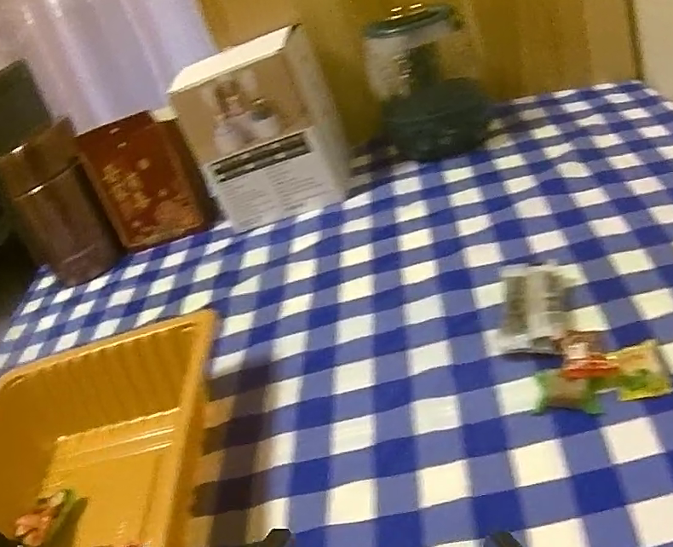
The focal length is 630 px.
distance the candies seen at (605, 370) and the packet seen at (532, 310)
2.8 inches.
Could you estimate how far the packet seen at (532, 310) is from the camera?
16.0 inches.
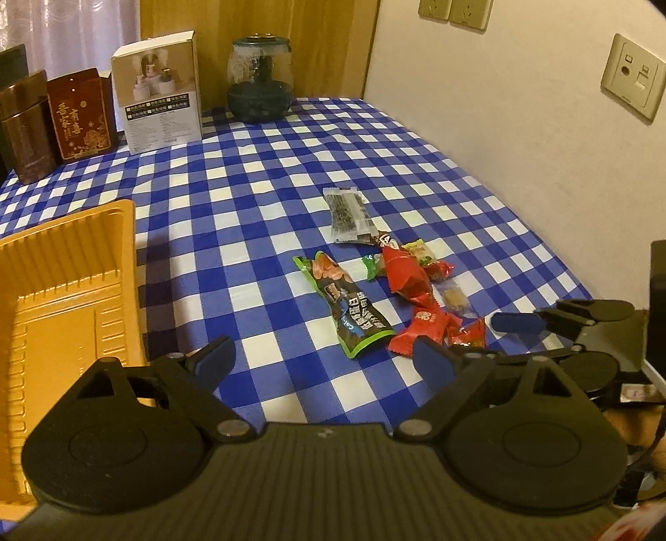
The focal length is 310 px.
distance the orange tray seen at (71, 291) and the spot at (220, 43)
20.4 inches.
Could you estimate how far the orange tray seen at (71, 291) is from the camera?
9.5 inches.
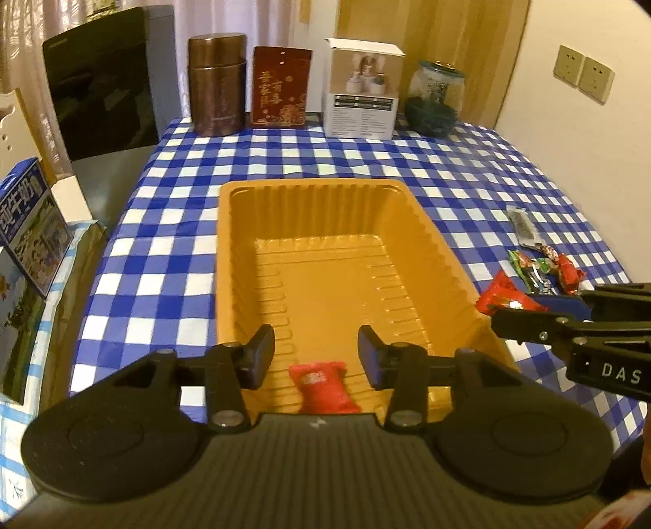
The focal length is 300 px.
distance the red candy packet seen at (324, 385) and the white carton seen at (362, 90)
19.3 inches.
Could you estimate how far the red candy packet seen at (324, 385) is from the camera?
8.2 inches.
